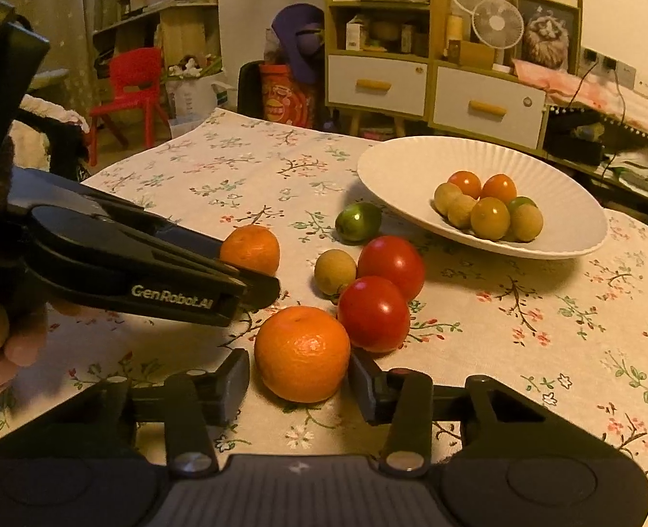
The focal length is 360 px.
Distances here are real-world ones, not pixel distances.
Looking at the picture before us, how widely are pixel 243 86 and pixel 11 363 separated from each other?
145.9 centimetres

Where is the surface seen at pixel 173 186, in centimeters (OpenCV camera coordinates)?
(-14.9, -7.7, 33.1)

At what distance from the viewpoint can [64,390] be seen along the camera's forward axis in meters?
0.142

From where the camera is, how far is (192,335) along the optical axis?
0.183 meters

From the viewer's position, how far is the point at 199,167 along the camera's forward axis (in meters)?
0.368

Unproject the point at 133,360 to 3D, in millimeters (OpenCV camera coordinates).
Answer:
(-99, 51, 164)

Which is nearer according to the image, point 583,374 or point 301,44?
point 583,374

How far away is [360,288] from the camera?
0.552 feet

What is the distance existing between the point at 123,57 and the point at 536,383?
1.918 meters

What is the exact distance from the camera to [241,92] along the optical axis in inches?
52.40

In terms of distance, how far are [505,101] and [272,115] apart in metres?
0.920

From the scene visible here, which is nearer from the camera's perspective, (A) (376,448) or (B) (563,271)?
(A) (376,448)

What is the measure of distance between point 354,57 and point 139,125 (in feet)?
4.126

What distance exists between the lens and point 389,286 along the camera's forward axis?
16.8 centimetres

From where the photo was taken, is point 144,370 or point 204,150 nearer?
point 144,370

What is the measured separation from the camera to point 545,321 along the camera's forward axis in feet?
0.613

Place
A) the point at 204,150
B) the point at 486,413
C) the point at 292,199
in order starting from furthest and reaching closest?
the point at 204,150
the point at 292,199
the point at 486,413

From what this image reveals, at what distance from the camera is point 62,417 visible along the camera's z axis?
5.8 centimetres

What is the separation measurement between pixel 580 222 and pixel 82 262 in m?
0.311

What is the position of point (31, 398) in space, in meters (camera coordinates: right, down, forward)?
(-0.153, 0.071, 0.133)

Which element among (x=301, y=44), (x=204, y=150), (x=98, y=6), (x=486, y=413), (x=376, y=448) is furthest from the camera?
(x=98, y=6)

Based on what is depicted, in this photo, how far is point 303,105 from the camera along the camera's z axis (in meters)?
1.380

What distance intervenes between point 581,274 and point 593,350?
8.2 centimetres
